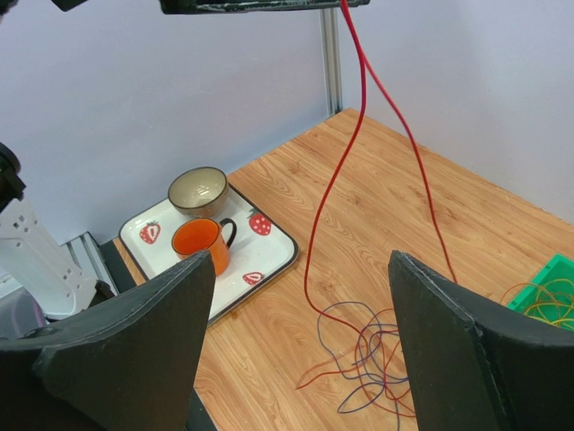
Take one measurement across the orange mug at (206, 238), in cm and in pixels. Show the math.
Physical span ≈ 10.1 cm
Opposite edges: (180, 226), (228, 249)
Span in the image = sqrt((228 - 180)^2 + (249 - 226)^2) = 53 px
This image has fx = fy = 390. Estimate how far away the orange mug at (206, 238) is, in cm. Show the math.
Distance = focal length * physical span / span in the image = 390 * 10.1 / 53 = 74.3 cm
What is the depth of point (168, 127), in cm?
86.0
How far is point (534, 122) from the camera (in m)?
0.676
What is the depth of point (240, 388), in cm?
59.1
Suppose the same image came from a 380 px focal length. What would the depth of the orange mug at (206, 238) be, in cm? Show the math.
Distance = focal length * physical span / span in the image = 380 * 10.1 / 53 = 72.4 cm
